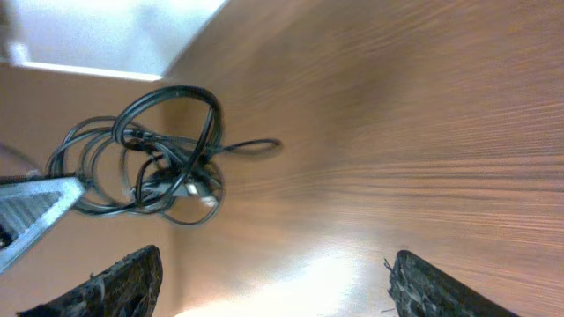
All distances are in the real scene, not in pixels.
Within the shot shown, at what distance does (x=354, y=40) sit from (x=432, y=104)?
0.434ft

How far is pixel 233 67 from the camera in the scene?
60.4 cm

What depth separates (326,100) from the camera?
1.311 feet

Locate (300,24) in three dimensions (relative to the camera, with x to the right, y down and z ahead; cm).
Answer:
(3.3, -20.5, 43.7)

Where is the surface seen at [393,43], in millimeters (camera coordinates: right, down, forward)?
(127, -128, 318)

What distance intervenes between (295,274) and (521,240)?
31.5 centimetres

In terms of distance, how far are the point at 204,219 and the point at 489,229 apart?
634 millimetres

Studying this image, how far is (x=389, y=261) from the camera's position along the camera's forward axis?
1.088 feet

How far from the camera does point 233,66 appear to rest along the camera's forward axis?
0.60 meters

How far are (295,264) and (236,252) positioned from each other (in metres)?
0.20

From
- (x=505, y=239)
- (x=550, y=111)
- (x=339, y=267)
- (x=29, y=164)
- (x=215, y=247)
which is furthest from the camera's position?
(x=29, y=164)

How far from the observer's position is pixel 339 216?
1.274 feet

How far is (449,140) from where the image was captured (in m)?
0.28

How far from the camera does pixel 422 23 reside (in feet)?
0.96

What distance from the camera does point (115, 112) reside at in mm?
936

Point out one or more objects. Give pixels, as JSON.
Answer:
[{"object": "cables", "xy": [151, 167]}]

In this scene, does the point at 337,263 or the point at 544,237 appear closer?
the point at 544,237

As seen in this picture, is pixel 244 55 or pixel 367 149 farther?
pixel 244 55
